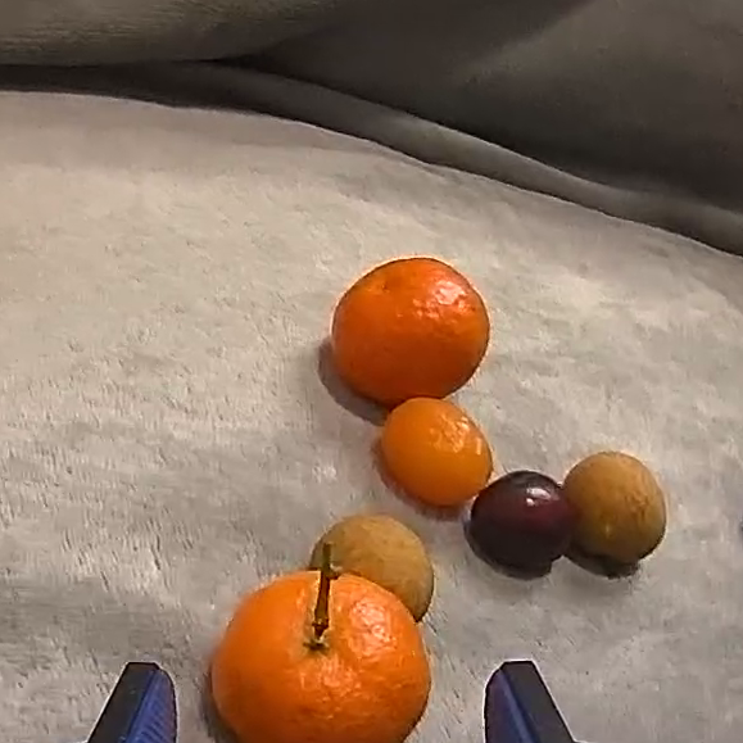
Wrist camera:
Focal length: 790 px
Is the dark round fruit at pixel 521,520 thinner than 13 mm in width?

no

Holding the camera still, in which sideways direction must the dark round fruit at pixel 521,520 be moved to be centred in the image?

left

